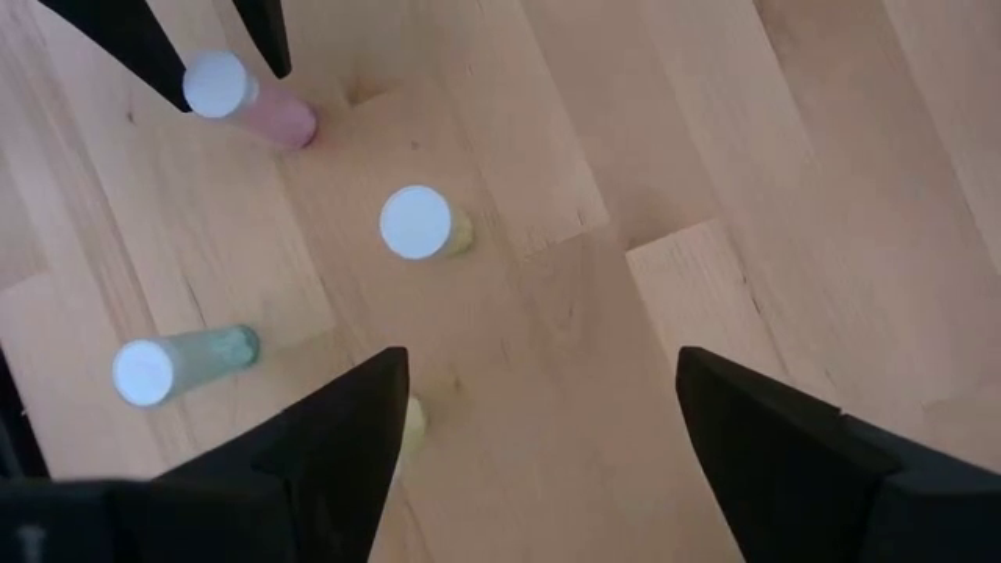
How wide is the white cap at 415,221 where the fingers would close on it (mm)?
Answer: 26 millimeters.
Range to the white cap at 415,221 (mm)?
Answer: 182 millimeters.
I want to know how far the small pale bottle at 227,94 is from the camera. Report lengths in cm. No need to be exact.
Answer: 19 centimeters.
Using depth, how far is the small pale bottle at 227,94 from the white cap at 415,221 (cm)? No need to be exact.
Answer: 9 centimeters.
